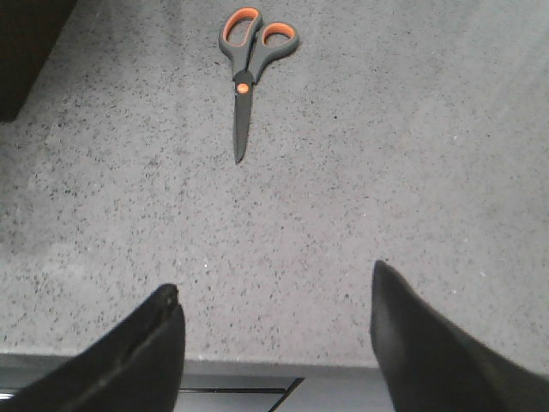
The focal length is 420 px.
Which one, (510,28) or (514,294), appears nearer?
(514,294)

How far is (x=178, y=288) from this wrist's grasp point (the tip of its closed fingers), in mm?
175

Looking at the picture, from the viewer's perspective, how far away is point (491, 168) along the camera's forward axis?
377 mm

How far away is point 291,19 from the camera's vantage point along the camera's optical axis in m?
0.466

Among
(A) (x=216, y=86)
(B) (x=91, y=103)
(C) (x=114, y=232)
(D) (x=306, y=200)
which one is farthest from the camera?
(A) (x=216, y=86)

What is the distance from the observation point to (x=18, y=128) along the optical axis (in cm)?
33.0

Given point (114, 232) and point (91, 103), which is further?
point (91, 103)

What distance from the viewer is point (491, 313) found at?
298 millimetres

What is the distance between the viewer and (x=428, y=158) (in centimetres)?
37.4

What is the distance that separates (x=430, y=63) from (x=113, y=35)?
324 millimetres

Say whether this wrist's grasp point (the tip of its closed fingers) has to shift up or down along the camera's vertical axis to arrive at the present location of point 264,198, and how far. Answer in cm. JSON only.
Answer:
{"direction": "up", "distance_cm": 3.0}

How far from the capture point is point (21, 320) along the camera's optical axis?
0.254 m

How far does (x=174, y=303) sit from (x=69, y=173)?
0.250 m

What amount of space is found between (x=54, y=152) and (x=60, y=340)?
0.144 metres

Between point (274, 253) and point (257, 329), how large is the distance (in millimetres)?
55

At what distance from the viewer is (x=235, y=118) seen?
366 millimetres

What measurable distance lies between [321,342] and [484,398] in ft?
0.715

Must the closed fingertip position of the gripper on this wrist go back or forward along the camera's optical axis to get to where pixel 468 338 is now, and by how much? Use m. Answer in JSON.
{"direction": "back", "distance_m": 0.034}

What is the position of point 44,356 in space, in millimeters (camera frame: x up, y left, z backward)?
(-93, 132, -247)

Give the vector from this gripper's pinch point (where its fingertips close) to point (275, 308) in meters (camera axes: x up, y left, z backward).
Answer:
(-0.042, 0.000, -0.162)

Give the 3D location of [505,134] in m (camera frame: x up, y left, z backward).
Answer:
(0.059, -0.222, -0.406)

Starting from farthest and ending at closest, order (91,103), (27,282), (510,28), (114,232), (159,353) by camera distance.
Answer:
(510,28)
(91,103)
(114,232)
(27,282)
(159,353)

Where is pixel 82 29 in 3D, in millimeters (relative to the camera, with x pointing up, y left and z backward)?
(158, 180, -406)

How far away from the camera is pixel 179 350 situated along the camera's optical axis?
10.9 cm

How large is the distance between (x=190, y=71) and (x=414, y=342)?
1.171 ft

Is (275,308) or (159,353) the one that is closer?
(159,353)

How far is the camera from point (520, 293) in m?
0.310
